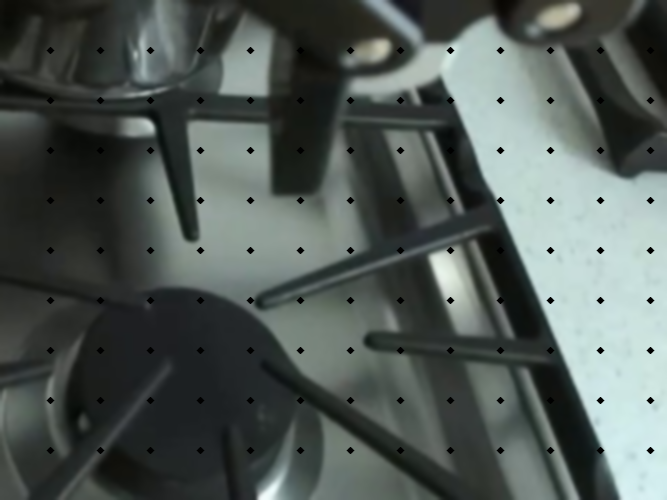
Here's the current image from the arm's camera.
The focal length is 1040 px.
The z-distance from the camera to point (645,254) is fifty-five centimetres.
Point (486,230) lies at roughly forty-six centimetres from the camera.
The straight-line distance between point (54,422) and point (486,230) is twenty centimetres.
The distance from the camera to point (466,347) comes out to forty-one centimetres.
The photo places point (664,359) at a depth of fifty-one centimetres.
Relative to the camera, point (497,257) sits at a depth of forty-six centimetres.
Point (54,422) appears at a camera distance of forty centimetres.
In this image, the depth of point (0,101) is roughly forty-two centimetres.
